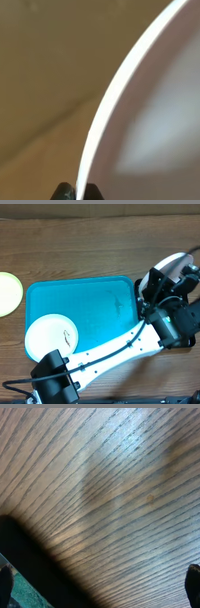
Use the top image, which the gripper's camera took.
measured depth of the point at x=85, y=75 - 60.8cm
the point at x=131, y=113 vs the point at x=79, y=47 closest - the point at x=131, y=113
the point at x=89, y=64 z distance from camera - 58.9cm
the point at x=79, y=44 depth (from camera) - 54.7cm
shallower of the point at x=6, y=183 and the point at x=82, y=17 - the point at x=82, y=17
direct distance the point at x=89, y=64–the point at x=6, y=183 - 40.0cm
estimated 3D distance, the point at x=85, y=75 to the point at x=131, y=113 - 51.9cm
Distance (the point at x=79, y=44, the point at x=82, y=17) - 5.8cm
